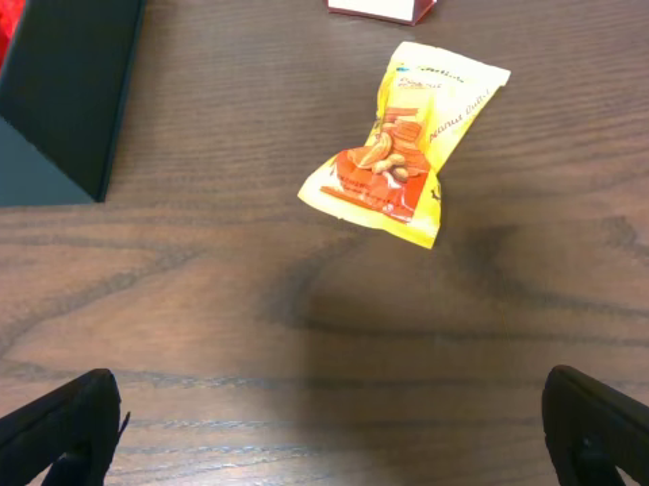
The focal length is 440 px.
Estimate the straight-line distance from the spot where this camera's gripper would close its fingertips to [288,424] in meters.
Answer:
0.105

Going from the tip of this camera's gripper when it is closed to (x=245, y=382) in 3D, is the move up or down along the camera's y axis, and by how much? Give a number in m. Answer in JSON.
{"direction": "down", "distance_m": 0.028}

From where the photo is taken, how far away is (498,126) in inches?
9.56

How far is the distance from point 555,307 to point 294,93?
18.1 centimetres

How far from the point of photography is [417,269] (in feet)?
0.700

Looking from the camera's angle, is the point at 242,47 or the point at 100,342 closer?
the point at 100,342

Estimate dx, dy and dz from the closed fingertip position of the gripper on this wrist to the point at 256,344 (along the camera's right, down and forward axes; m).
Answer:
(-0.031, 0.013, 0.107)

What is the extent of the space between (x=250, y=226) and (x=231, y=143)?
53 millimetres

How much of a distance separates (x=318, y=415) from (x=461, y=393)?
0.207 ft

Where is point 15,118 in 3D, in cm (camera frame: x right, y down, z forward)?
(-12.2, -5.0, 17.2)

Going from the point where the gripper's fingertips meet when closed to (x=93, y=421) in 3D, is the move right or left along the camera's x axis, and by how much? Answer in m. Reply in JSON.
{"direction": "left", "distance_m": 0.046}

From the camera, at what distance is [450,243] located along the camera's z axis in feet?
0.713

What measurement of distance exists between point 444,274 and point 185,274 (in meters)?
0.126

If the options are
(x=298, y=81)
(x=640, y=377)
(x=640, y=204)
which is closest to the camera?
(x=640, y=377)

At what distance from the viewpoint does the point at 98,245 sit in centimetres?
22.6

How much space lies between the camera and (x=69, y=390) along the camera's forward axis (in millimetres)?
83

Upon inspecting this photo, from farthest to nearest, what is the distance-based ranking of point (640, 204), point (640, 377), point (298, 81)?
point (298, 81) → point (640, 204) → point (640, 377)

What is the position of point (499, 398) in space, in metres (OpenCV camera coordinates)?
(0.076, 0.067, 0.189)

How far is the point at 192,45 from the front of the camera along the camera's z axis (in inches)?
10.92

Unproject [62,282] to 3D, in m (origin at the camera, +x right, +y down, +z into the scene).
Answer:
(-0.131, 0.020, 0.218)

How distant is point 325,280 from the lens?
21.3cm

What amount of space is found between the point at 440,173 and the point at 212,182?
12.2 centimetres

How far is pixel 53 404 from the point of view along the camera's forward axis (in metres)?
0.078

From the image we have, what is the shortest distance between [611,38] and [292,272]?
24.1 cm

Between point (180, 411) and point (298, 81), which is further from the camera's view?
point (298, 81)

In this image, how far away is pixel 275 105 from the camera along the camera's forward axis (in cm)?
25.5

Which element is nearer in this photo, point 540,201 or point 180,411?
point 180,411
